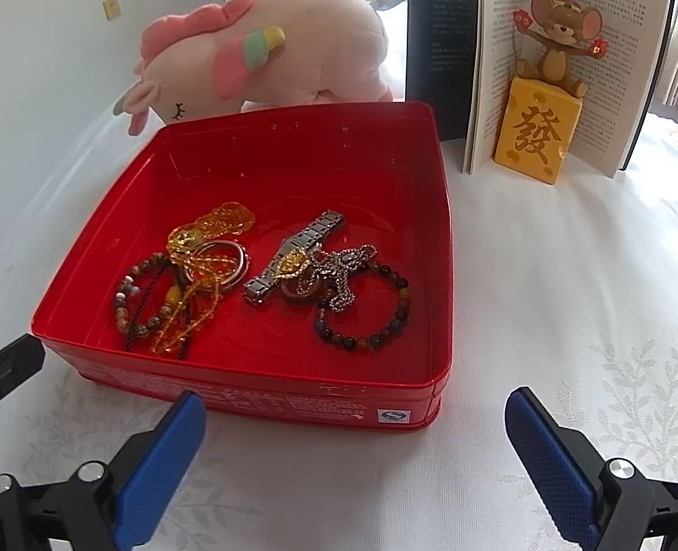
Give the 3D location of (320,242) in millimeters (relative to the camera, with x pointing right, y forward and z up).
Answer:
(-14, 270, 24)

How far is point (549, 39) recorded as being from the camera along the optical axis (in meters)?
0.23

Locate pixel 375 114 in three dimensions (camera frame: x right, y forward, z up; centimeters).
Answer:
(2.8, 28.0, 13.0)

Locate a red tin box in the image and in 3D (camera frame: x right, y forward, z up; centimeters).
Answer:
[294, 131], at (-3.9, 30.3, 12.4)

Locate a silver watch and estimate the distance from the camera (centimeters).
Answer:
[312,235], 26.9 centimeters

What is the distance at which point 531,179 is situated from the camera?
301mm

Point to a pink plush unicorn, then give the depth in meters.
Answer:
(264, 47), 0.298 meters

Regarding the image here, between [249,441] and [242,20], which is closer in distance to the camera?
[249,441]

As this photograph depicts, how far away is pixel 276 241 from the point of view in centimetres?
28.3

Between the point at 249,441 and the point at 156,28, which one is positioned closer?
the point at 249,441

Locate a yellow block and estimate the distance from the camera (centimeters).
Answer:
(537, 113), 26.5 centimeters

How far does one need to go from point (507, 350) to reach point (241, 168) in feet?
0.92

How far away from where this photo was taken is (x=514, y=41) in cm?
24.6

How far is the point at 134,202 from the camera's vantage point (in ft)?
0.93

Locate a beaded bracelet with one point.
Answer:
[135,309]

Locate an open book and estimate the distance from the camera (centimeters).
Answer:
(537, 47), 24.1 centimeters

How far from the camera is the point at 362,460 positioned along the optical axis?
17.7cm

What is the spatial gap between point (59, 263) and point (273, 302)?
0.849 ft

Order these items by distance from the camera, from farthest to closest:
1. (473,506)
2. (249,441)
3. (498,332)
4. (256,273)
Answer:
(256,273) > (498,332) > (249,441) > (473,506)

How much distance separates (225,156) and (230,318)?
0.556 ft

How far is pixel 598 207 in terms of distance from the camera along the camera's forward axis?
10.65 inches

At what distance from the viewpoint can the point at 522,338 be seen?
20.7 cm

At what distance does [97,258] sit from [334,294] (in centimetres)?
18.4
